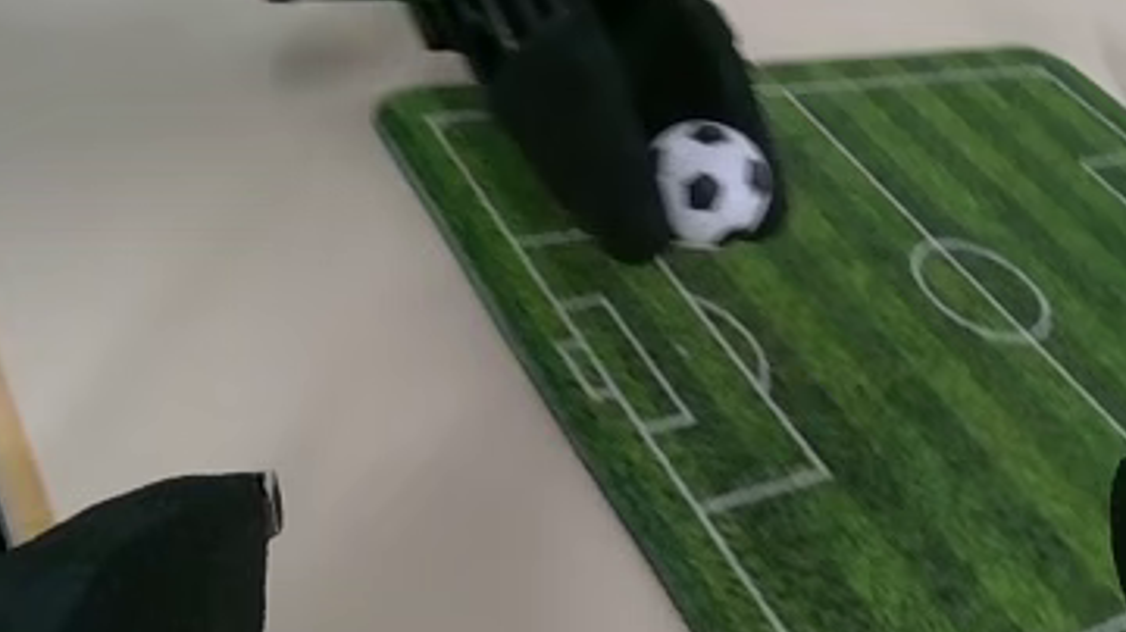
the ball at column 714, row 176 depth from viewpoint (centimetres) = 22.3
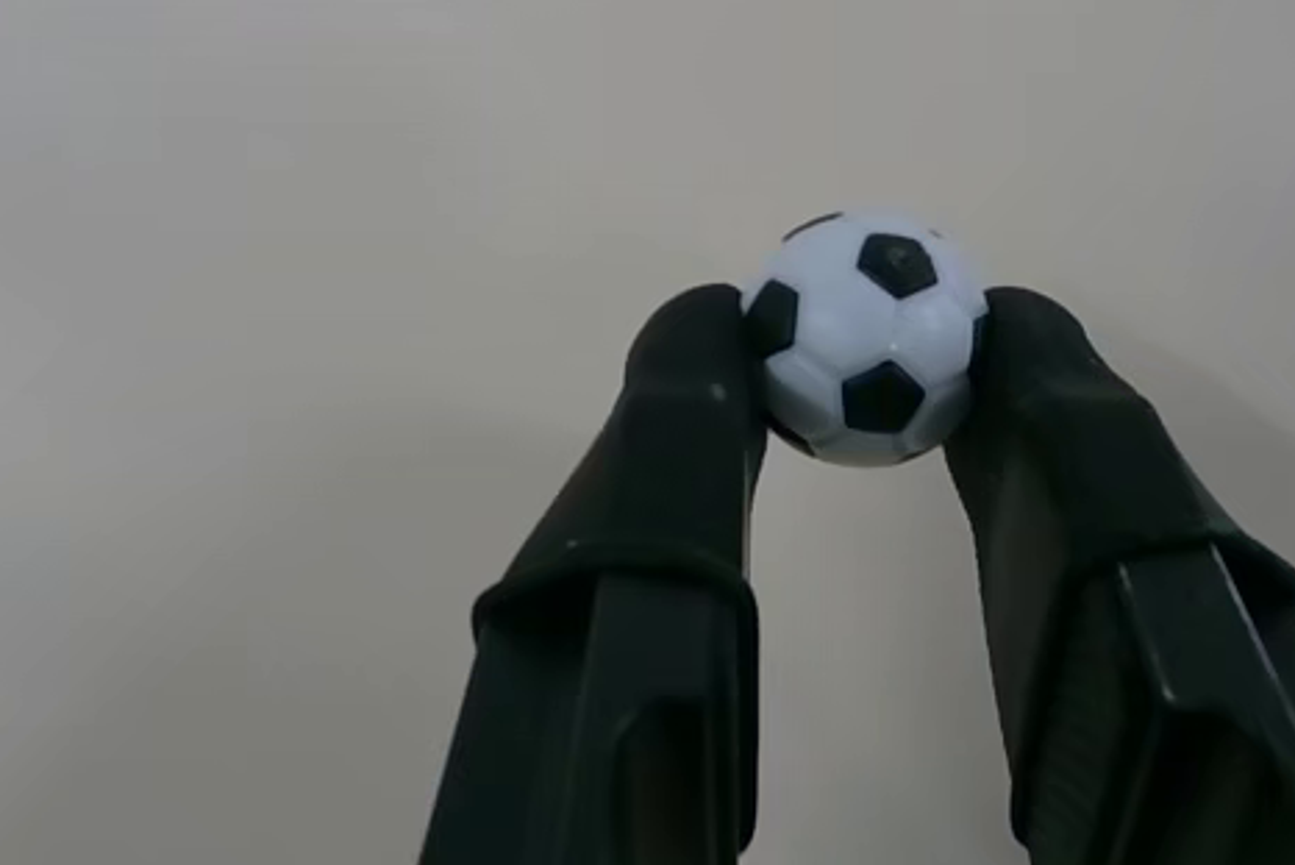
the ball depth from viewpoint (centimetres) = 8.6
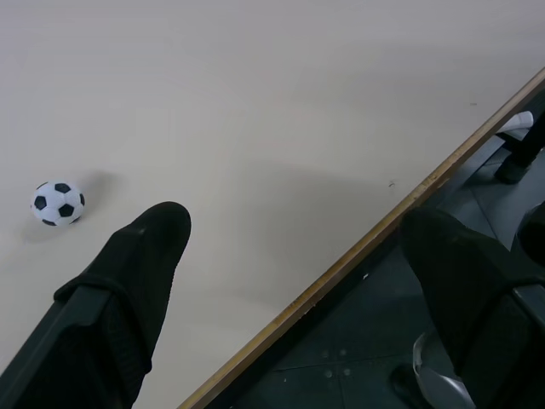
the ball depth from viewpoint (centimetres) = 17.4
